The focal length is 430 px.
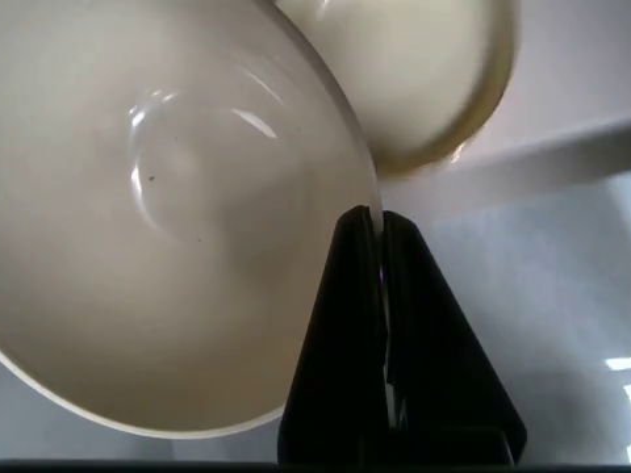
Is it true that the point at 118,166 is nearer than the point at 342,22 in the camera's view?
Yes

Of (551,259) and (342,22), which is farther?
(551,259)

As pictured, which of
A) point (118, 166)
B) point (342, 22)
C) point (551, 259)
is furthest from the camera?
point (551, 259)

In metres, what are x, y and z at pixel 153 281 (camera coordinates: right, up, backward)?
(-0.064, -0.018, -0.175)

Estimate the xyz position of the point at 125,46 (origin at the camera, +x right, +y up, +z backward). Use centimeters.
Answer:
(-6.4, 6.5, -14.9)

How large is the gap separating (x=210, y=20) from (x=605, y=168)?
44.6 cm

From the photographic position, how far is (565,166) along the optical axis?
441 mm

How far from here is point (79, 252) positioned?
0.172 metres

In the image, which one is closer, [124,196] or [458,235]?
[124,196]

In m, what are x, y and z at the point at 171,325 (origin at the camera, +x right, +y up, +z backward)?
(-0.055, -0.034, -0.170)

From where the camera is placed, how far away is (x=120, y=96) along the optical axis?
0.533ft

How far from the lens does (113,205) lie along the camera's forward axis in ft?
0.579

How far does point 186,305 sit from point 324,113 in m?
0.094

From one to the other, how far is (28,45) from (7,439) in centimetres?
61.8

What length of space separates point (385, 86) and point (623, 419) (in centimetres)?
55.5

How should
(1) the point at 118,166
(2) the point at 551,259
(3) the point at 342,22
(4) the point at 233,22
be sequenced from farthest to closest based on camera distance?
1. (2) the point at 551,259
2. (3) the point at 342,22
3. (1) the point at 118,166
4. (4) the point at 233,22

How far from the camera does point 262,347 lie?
16.0 cm

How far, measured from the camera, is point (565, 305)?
543 millimetres

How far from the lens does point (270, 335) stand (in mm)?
161

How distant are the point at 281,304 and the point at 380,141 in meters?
0.124

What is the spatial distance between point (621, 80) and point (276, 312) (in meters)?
0.193

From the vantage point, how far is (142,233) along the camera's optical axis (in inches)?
7.02

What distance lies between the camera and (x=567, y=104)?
20.3 cm
